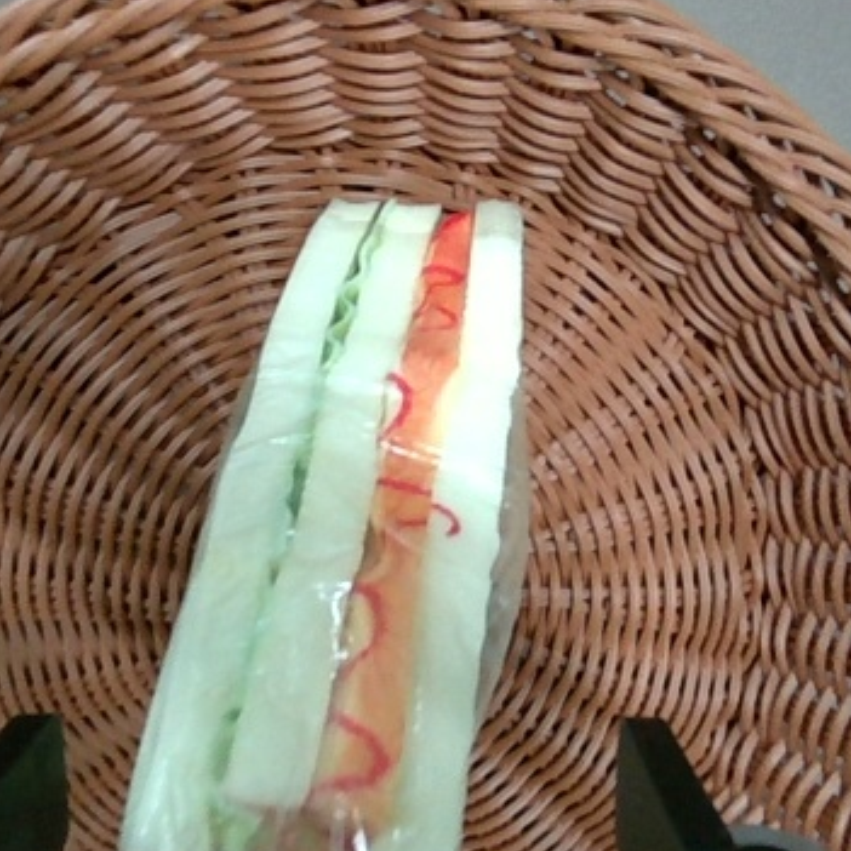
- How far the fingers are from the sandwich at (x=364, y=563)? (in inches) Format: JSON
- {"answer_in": 1.3}
